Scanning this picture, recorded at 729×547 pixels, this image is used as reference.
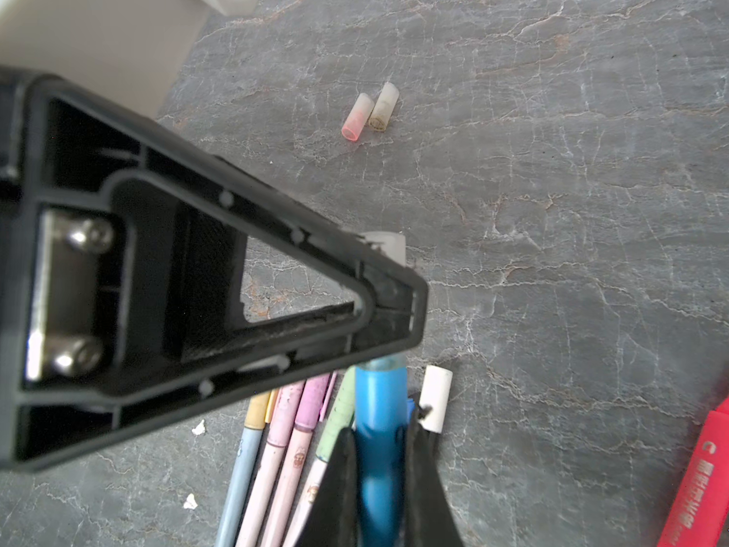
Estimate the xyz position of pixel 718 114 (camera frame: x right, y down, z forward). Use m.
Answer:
(0.219, -0.092, 0.190)

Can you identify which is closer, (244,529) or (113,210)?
(113,210)

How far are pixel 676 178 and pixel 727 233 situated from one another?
39mm

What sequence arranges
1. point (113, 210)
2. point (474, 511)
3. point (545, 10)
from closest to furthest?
1. point (113, 210)
2. point (474, 511)
3. point (545, 10)

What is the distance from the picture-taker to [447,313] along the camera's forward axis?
0.682ft

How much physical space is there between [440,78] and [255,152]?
7.11 inches

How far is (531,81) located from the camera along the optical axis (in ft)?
0.790

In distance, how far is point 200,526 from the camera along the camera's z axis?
219 millimetres

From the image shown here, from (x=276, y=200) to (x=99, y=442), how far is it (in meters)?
0.055

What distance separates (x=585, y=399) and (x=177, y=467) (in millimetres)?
260

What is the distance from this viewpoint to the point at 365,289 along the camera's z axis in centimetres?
7.6

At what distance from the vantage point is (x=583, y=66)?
231 mm

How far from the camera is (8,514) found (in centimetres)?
27.4

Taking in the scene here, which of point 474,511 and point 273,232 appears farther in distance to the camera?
point 474,511

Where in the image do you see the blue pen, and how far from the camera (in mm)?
(379, 408), 89 mm

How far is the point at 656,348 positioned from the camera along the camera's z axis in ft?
0.543

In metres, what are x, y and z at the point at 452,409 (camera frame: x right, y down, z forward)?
(0.051, 0.072, 0.190)

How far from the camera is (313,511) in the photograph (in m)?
0.070
